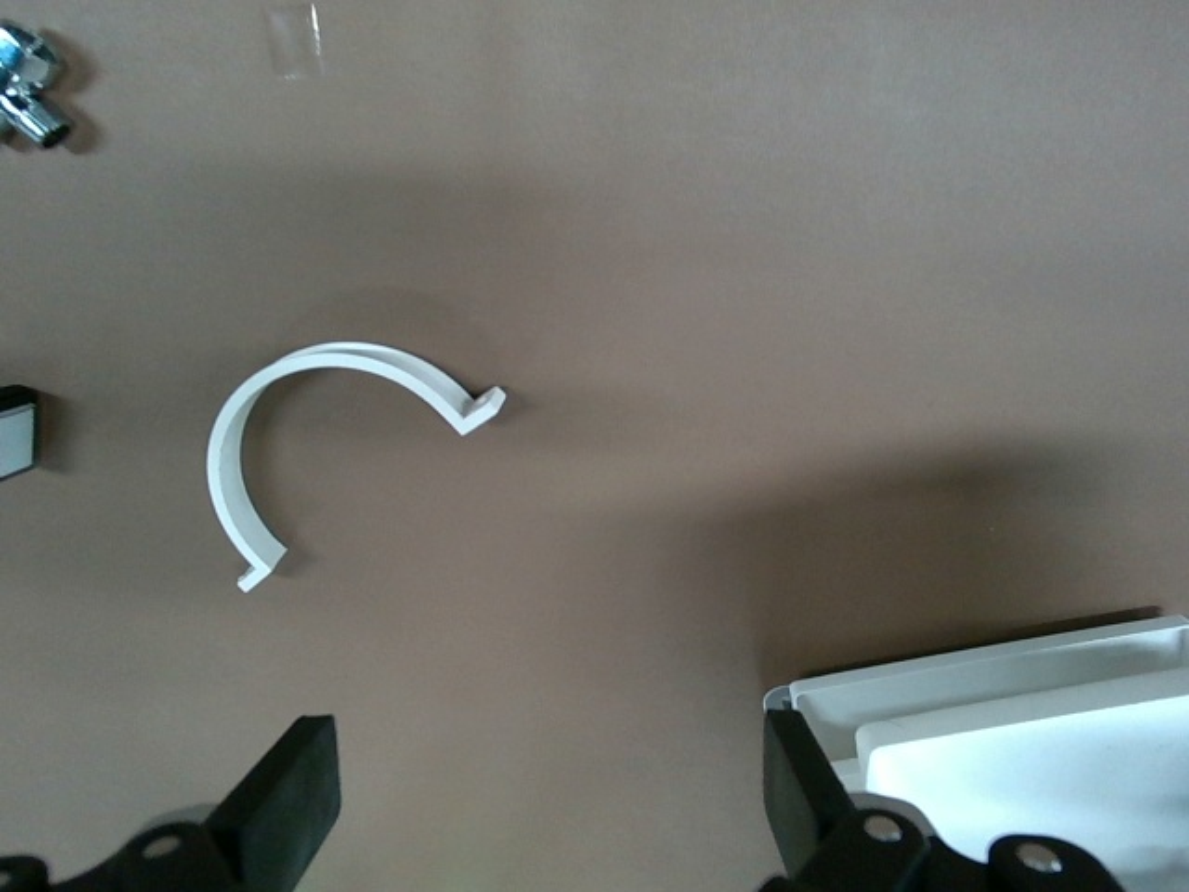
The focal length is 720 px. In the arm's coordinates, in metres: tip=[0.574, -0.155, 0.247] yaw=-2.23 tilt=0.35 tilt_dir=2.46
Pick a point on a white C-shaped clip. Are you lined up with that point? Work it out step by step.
White C-shaped clip: at (339, 354)
Where the gripper would land: (584, 372)
Offset right in the picture ≈ -0.127 m
Offset up in the picture ≈ 0.017 m
Picture right, in the arm's axes = (cos(yaw), sin(yaw)) = (cos(-2.23), sin(-2.23)) = (-0.612, -0.790)
Picture up, in the arm's axes = (-sin(yaw), cos(yaw)) = (0.790, -0.612)
Move = offset right × picture right + offset up × picture up = -0.127 × (-0.612, -0.790) + 0.017 × (0.790, -0.612) = (0.091, 0.090) m
New position = tip + move = (0.574, -0.155) + (0.091, 0.090) = (0.665, -0.065) m
Distance to move = √(0.091² + 0.090²) = 0.128 m
Lined up (within 0.02 m)? 0.128 ≥ 0.02, so no
